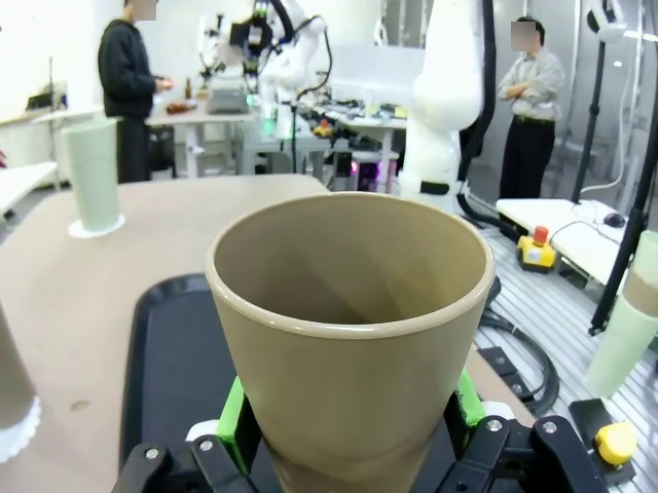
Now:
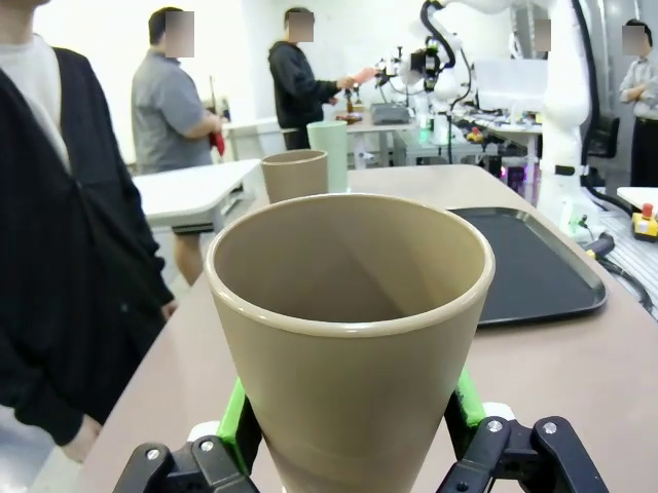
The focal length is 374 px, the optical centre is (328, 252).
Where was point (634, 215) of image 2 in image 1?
[522, 239]
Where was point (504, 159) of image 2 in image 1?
[355, 155]
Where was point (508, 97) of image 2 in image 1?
[365, 87]
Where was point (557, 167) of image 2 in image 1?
[424, 184]
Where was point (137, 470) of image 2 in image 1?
on the gripper
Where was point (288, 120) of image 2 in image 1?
[114, 109]
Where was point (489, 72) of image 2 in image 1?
[347, 60]
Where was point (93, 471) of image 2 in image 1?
out of view
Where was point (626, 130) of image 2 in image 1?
[496, 127]
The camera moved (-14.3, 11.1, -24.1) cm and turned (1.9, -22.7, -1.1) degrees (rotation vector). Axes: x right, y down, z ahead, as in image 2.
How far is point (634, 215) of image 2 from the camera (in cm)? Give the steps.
In image 1: (522, 239)
Lens distortion: too large to triangulate
Depth by eye: about 81.2 cm
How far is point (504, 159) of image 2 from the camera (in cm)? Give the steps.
In image 1: (355, 155)
Lens distortion: too large to triangulate
Depth by eye: about 261.4 cm
